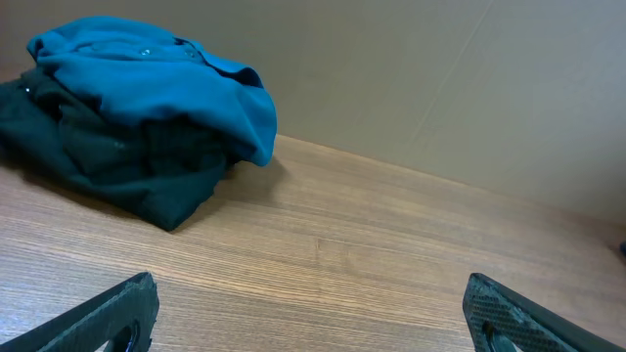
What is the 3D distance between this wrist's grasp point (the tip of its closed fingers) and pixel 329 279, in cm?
25.5

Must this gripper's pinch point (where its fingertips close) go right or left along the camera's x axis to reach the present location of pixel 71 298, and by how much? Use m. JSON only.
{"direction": "left", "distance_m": 0.184}

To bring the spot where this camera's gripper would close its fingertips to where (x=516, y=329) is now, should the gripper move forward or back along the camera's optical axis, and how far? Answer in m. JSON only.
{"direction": "back", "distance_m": 0.024}

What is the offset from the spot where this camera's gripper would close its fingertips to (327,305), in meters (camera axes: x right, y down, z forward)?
(0.014, 0.092, 0.212)

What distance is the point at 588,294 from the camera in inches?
18.33

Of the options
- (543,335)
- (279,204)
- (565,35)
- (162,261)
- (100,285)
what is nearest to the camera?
(543,335)

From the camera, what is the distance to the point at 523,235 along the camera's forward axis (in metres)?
0.566

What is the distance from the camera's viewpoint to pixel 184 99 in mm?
320

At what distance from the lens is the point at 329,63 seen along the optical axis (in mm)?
548

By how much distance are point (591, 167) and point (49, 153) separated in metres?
0.934

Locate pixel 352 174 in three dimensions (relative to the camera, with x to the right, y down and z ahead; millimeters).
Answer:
(69, -4, 564)

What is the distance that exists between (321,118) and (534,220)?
18.74 inches

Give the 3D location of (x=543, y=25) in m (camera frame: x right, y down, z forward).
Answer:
(0.384, -0.252, 0.525)

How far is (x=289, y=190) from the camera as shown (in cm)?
46.2

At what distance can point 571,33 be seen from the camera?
0.532 meters

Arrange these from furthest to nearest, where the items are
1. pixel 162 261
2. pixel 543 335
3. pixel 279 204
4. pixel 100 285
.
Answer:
pixel 279 204, pixel 162 261, pixel 100 285, pixel 543 335

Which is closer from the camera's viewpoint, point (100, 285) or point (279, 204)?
point (100, 285)

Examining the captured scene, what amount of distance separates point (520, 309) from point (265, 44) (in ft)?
1.763

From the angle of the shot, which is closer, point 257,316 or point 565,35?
point 257,316

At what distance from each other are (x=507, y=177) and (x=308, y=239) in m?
0.525

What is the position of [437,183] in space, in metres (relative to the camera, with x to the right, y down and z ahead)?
(0.254, 0.014, 0.649)

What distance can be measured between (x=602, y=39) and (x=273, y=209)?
0.624m

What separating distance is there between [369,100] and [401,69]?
0.076m

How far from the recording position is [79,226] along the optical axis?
0.298m

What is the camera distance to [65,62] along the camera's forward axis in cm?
30.9

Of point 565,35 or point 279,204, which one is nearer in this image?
point 279,204

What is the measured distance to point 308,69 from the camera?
553mm
